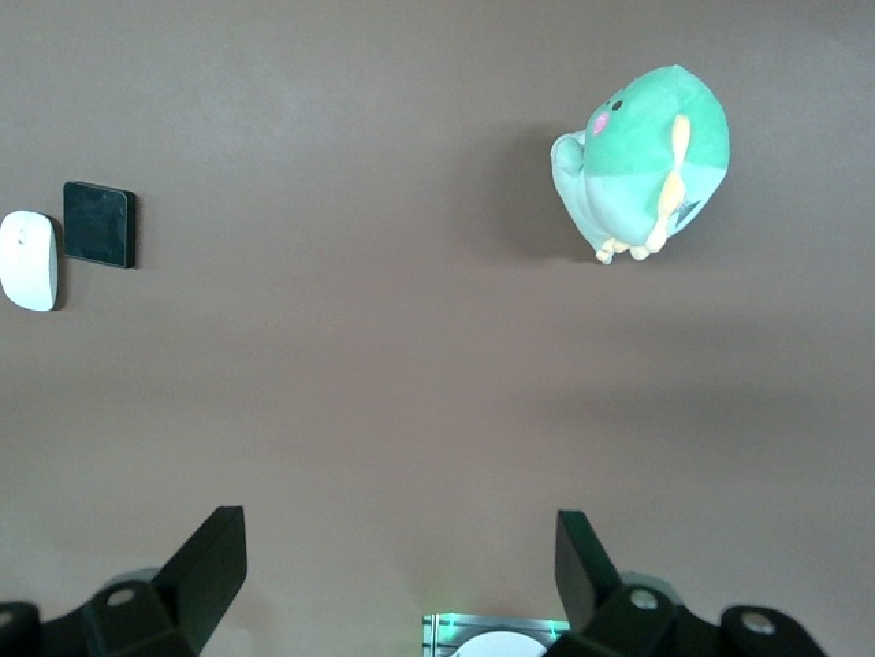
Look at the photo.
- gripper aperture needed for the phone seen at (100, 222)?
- approximately 7.9 centimeters
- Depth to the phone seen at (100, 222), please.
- approximately 57.5 centimeters
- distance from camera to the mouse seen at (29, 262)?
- approximately 57.4 centimeters
